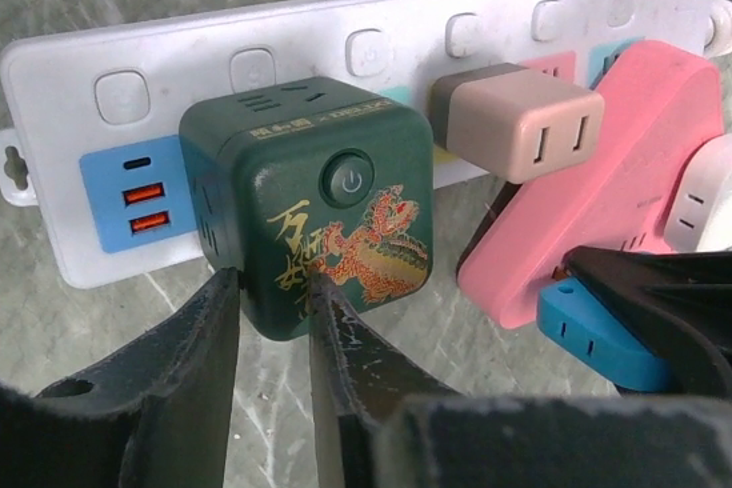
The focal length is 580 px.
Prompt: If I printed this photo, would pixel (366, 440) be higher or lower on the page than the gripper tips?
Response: lower

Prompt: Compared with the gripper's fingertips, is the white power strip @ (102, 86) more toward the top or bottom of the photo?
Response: top

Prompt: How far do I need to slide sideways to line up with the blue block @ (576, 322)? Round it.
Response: right: 11 centimetres

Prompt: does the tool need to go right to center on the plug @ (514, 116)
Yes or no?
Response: yes

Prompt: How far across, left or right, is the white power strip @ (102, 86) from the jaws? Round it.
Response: left: 5 centimetres

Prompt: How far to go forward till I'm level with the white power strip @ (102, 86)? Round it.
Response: around 5 centimetres

